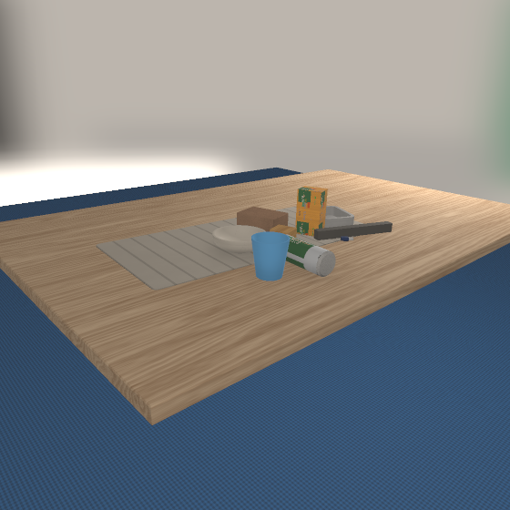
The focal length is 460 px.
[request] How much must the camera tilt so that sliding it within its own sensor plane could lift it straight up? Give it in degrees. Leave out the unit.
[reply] 21
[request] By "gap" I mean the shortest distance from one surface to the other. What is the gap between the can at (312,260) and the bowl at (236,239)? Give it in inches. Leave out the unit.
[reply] 1
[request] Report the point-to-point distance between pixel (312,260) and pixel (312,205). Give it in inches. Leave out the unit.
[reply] 10
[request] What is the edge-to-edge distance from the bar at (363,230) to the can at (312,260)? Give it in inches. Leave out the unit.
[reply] 5
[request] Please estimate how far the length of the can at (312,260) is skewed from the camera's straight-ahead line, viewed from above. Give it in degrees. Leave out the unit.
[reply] 39
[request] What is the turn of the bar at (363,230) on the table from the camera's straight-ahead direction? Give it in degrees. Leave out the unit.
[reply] 67
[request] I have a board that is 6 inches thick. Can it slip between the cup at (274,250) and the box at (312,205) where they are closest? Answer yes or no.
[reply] Yes
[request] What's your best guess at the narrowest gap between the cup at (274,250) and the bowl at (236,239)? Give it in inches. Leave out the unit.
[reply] 2
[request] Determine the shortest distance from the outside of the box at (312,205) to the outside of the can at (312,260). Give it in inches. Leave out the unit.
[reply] 6
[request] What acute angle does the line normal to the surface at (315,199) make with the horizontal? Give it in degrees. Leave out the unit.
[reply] 1
